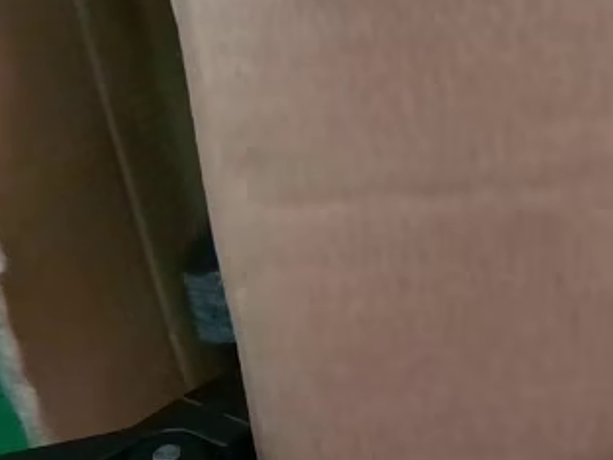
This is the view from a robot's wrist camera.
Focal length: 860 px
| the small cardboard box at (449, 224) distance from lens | 4 inches. |
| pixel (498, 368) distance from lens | 4 inches. |
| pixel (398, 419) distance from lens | 5 inches. |
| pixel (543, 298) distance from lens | 4 inches. |
